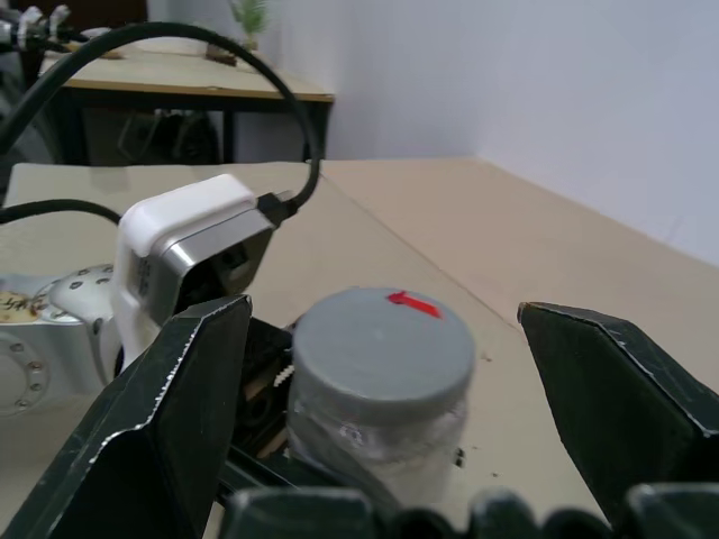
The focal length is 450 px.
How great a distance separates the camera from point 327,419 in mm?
101

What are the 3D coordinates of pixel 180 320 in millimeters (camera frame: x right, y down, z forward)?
(-30, 9, 77)

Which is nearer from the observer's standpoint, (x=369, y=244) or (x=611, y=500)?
(x=611, y=500)

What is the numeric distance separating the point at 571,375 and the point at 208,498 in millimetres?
68

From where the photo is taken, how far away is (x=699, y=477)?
6.0cm

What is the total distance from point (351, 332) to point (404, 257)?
367 millimetres

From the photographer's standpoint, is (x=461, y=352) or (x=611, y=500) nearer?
(x=611, y=500)

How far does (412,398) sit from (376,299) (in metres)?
0.035

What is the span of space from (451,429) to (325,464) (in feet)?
0.116

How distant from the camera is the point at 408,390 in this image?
3.74 inches

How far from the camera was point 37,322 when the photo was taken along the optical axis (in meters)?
0.180

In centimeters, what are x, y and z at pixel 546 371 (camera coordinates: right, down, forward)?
(4.0, 2.1, 9.3)

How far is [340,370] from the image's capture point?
3.90 inches

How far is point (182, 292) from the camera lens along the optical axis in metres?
0.137

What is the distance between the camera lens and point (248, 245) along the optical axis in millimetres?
149

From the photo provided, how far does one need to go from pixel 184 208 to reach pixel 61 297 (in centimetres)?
9.8

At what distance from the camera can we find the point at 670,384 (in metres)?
0.063

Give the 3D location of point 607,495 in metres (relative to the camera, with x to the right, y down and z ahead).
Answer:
(0.042, 0.038, 0.073)

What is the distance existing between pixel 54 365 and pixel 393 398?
16.9 cm

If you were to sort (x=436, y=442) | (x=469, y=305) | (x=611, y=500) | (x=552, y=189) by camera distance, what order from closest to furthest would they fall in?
(x=611, y=500) < (x=436, y=442) < (x=469, y=305) < (x=552, y=189)

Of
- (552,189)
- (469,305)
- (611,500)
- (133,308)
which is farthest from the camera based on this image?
(552,189)

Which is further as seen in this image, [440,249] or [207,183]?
[440,249]

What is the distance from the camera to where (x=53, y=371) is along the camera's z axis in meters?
0.191
